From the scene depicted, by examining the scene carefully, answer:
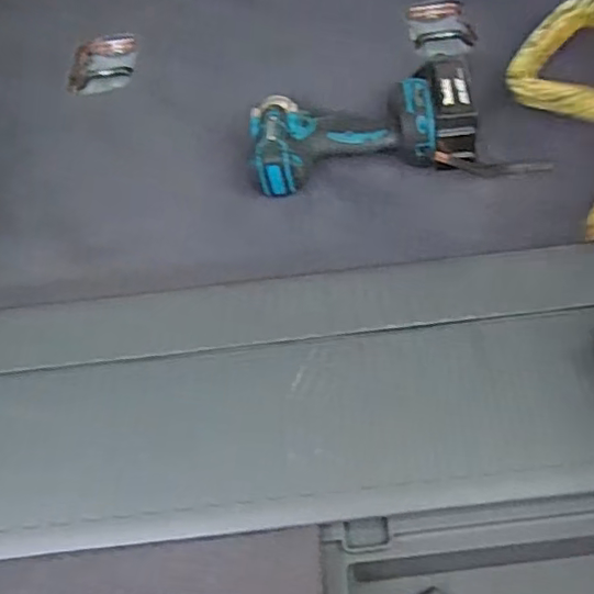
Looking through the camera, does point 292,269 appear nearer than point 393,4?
Yes

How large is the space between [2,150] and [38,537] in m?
0.475

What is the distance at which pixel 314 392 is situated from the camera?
56.2cm

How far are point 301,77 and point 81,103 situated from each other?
28.8cm

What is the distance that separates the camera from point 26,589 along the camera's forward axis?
51.0 centimetres

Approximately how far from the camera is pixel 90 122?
83.5cm

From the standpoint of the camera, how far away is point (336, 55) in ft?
2.904

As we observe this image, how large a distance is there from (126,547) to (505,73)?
25.62 inches

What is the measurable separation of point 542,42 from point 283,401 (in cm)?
52.0

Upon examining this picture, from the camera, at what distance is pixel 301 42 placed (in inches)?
35.73

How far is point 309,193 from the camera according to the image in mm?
698

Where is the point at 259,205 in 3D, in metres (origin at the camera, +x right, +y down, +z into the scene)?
(-0.039, -0.100, 0.704)

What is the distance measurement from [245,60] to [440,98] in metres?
0.329

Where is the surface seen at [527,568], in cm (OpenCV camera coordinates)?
(19.3, 22.7, 52.2)

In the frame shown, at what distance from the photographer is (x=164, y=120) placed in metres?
0.819

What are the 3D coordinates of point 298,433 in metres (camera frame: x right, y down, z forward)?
(0.002, 0.116, 0.549)

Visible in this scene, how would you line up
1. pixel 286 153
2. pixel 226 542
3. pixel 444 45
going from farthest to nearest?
pixel 444 45, pixel 286 153, pixel 226 542

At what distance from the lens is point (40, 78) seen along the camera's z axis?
0.902 metres

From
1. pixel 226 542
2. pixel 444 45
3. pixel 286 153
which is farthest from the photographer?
pixel 444 45

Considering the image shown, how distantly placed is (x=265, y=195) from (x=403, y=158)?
15.6cm

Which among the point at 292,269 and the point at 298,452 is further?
the point at 292,269

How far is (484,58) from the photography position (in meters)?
0.805
